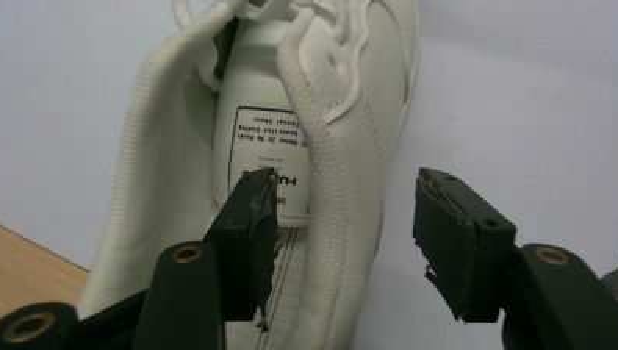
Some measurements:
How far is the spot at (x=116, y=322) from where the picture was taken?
about 0.063 metres

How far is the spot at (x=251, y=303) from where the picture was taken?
about 0.076 metres

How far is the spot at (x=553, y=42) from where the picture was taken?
about 0.199 metres

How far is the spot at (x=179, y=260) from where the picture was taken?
about 0.068 metres

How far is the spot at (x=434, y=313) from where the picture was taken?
about 0.161 metres

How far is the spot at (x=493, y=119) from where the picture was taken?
about 0.189 metres

